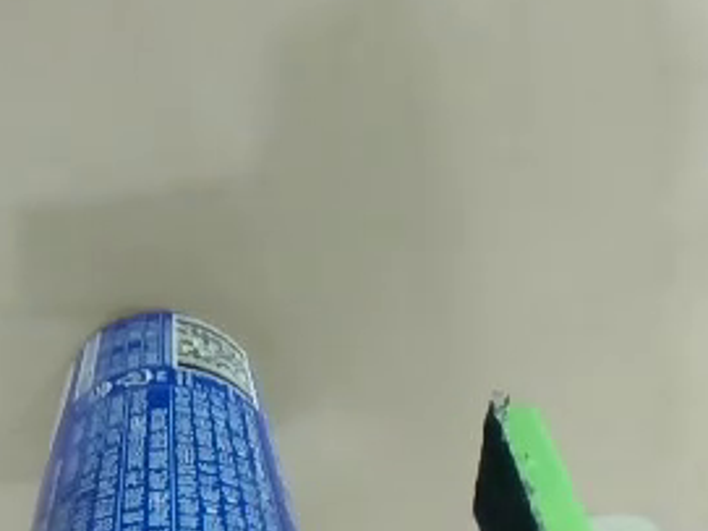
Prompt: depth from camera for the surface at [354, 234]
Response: 0.247 m

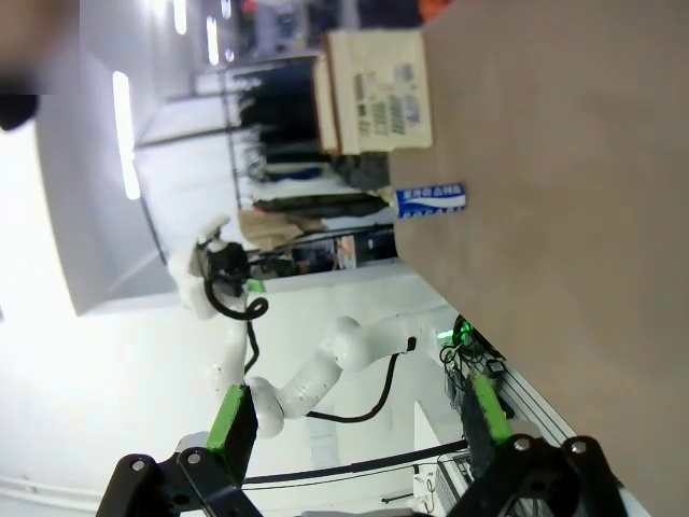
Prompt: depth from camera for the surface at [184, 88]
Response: 2.360 m

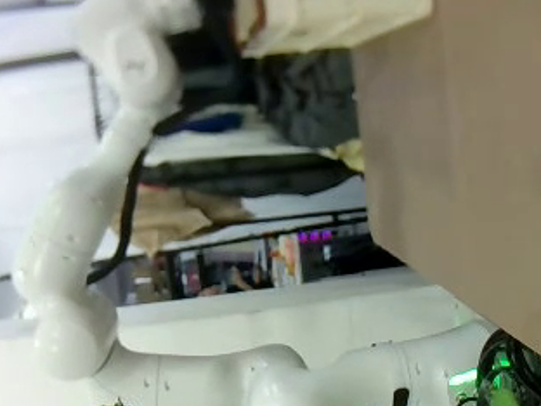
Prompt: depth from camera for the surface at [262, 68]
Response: 1.797 m

